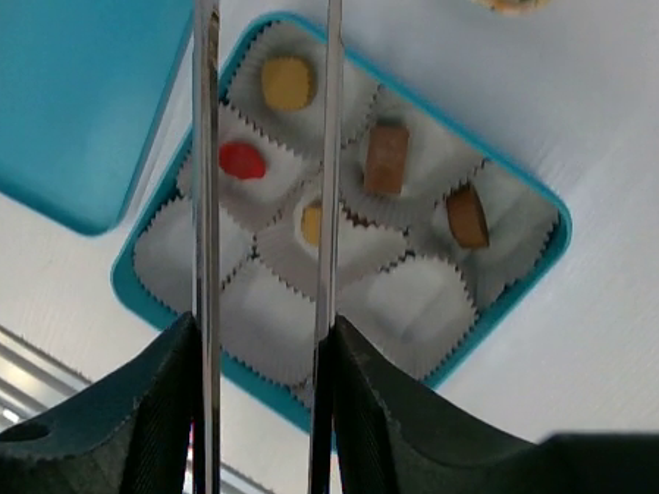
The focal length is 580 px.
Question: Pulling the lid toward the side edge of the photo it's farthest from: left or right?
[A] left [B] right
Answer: B

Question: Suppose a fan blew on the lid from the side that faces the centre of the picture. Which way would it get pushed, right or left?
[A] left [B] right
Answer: A

